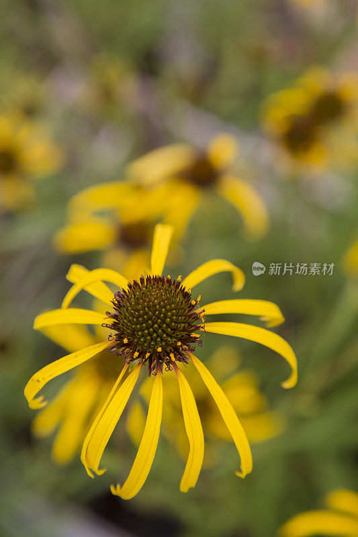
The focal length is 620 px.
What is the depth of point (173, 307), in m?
0.204
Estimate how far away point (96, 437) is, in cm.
17.1
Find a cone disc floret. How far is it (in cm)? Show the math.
Pixel: (154, 323)
Endpoints: (121, 355), (189, 290)
Size in pixels = √((189 − 121)² + (355 − 290)²) = 94 px
Physical size ≈ 3.0 cm
Distance from the camera = focal length × physical size / size in pixels = 620 × 3.0 / 94 = 19.8 cm
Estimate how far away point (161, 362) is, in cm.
19.5
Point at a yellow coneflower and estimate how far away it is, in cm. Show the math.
Pixel: (158, 347)
Endpoints: (117, 494), (172, 228)
Size in pixels = √((172 − 117)² + (494 − 228)²) = 272 px
Physical size ≈ 8.4 cm
Distance from the camera = focal length × physical size / size in pixels = 620 × 8.4 / 272 = 19.1 cm
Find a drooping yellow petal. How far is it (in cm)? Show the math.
Pixel: (144, 445)
Endpoints: (128, 499), (160, 374)
Size in pixels = √((160 − 128)² + (499 − 374)²) = 129 px
Physical size ≈ 3.5 cm
Distance from the camera = focal length × physical size / size in pixels = 620 × 3.5 / 129 = 16.8 cm
